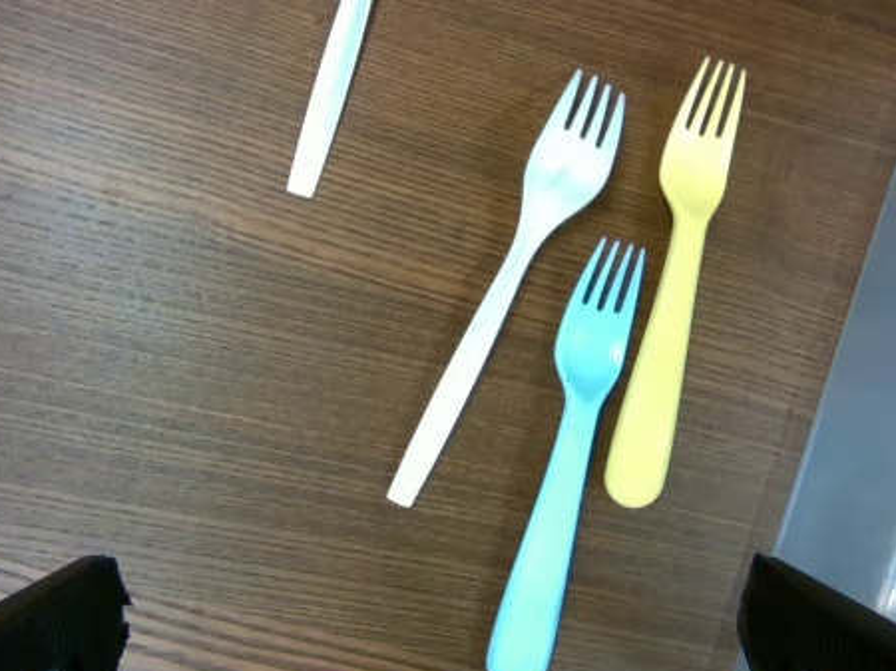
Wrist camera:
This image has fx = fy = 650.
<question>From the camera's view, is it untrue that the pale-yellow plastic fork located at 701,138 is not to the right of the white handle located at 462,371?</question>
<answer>Yes.</answer>
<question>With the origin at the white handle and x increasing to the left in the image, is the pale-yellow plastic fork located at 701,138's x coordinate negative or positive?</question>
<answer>Negative.</answer>
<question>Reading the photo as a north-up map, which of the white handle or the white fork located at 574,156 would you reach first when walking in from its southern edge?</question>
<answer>The white handle.</answer>
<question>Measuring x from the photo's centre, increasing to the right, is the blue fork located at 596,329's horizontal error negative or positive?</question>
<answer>Positive.</answer>
